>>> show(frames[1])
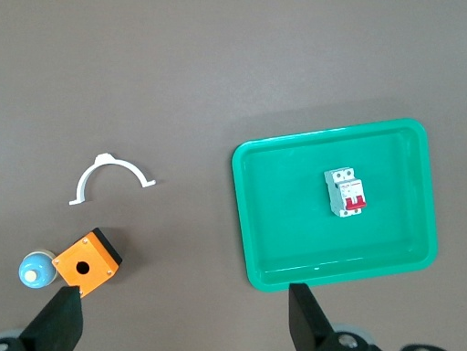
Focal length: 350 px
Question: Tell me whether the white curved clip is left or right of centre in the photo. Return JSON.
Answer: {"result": "left"}

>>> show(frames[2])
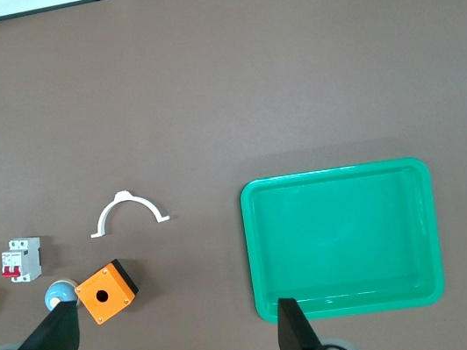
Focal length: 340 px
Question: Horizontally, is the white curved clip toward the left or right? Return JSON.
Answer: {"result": "left"}

